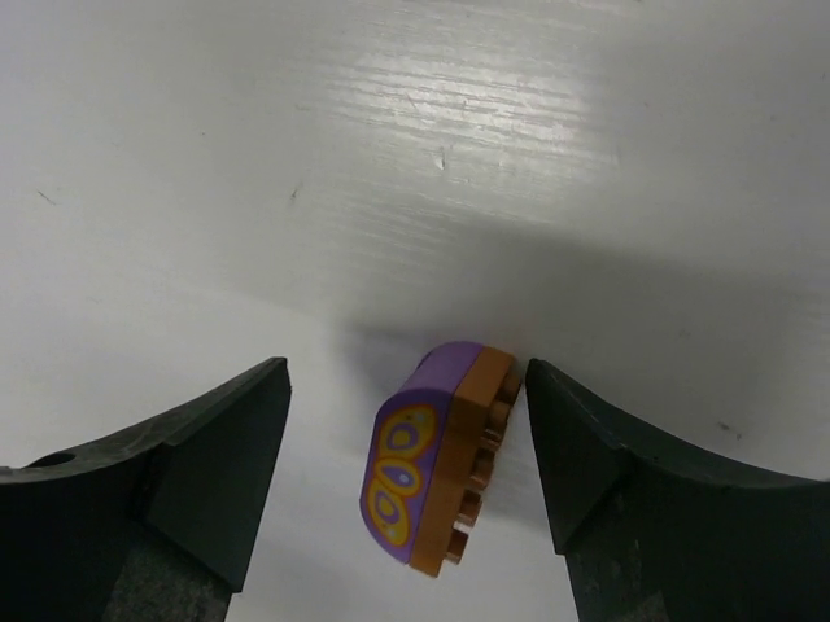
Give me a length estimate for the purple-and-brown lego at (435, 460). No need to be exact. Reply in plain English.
The longest visible dimension of the purple-and-brown lego at (435, 460) is 7 cm.

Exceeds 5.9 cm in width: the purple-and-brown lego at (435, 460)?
no

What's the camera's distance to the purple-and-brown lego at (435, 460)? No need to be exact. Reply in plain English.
The distance from the camera to the purple-and-brown lego at (435, 460) is 13 cm.

